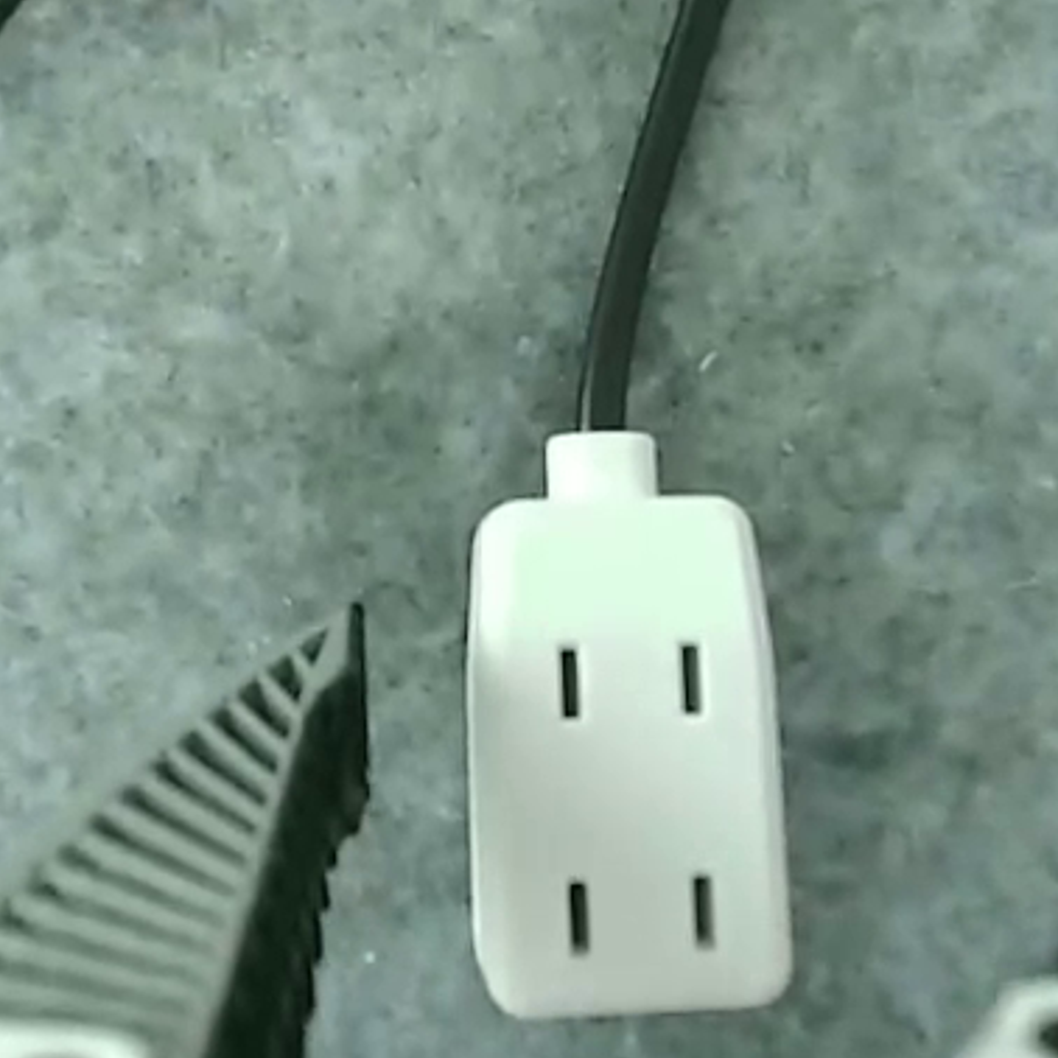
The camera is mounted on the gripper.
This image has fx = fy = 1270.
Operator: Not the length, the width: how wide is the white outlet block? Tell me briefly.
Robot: In reality, the white outlet block is 2.7 centimeters wide.
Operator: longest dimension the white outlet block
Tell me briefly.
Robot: The length of the white outlet block is about 5.0 centimeters.
